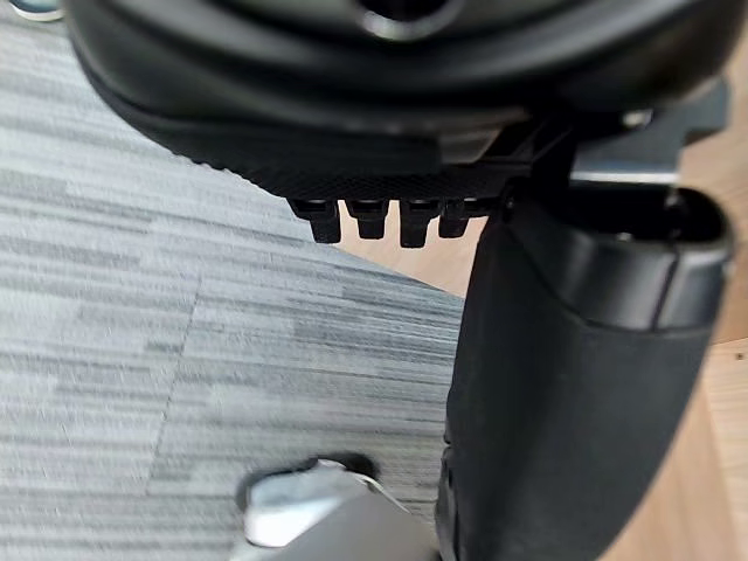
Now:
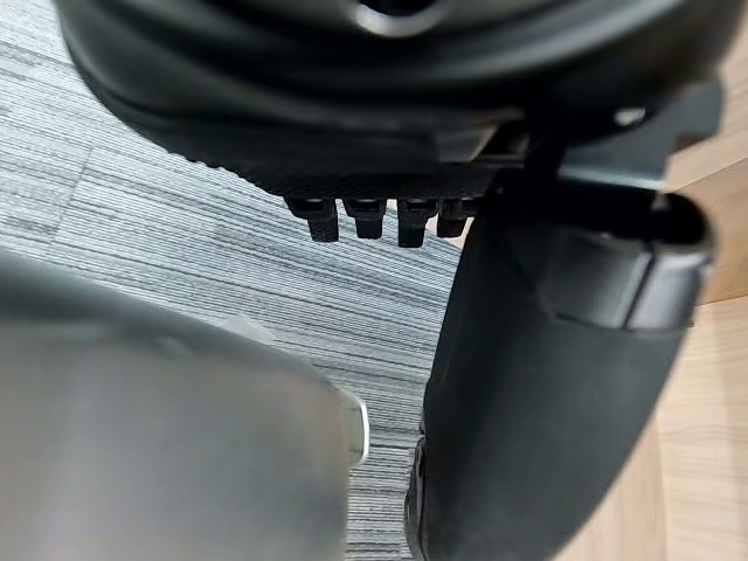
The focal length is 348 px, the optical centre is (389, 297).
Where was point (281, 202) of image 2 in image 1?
[341, 295]
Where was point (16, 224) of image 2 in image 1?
[154, 348]
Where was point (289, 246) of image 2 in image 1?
[351, 330]
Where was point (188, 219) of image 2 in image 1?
[274, 322]
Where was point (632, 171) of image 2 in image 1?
moved
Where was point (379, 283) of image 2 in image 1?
[429, 351]
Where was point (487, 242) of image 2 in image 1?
on the gripper
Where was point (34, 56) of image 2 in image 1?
[148, 213]
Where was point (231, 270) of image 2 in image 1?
[309, 359]
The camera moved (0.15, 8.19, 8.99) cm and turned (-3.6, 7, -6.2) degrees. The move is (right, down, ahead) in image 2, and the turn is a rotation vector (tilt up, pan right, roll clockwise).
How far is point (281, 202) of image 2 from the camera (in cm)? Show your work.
Same point in image 1: (341, 295)
Lens distortion: small
Without the rotation = (341, 295) rotated by (3.6, -7, 6.2) degrees = (298, 265)
Shift in y = 265 - 202 = 63 px
Pixels from centre = 265 - 297 = -32 px
Depth = (focal length · move down - pixels from centre · move ahead) / shift = (348 · 8.19 - (-32) · 8.99) / 63 = (2850.12 - (-287.68)) / 63 = 3137.8 / 63 = 49.8 cm
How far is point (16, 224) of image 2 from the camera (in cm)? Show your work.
Same point in image 1: (154, 348)
Lens distortion: small
Without the rotation = (154, 348) rotated by (3.6, -7, 6.2) degrees = (84, 299)
Shift in y = 299 - 224 = 75 px
Pixels from centre = 299 - 297 = 2 px
Depth = (focal length · move down - pixels from centre · move ahead) / shift = (348 · 8.19 - 2 · 8.99) / 75 = (2850.12 - 17.98) / 75 = 2832.14 / 75 = 37.8 cm
